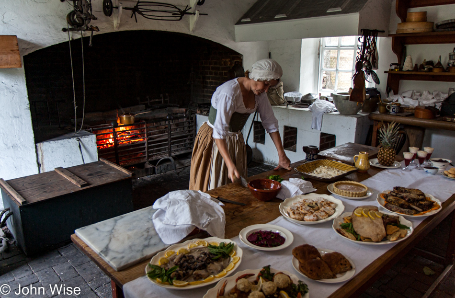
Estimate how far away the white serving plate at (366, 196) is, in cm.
217.2
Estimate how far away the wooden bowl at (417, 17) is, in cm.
424.6
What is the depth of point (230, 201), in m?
2.023
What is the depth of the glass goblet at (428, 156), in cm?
268.0
